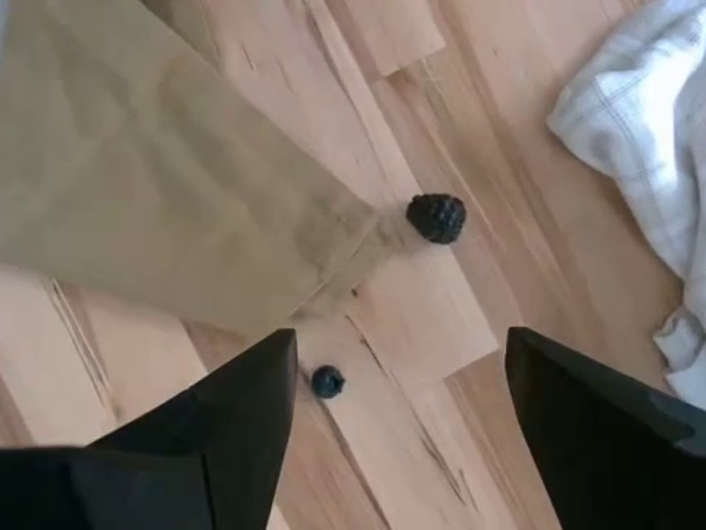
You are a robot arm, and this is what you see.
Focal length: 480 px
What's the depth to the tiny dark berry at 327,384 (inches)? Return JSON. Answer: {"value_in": 9}
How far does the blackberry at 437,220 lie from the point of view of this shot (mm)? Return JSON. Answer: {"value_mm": 214}
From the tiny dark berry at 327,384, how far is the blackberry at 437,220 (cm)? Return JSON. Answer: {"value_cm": 9}
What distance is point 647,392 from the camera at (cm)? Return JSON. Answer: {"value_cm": 7}
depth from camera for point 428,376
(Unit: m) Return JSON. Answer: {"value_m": 0.23}
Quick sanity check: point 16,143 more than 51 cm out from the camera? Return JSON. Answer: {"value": false}
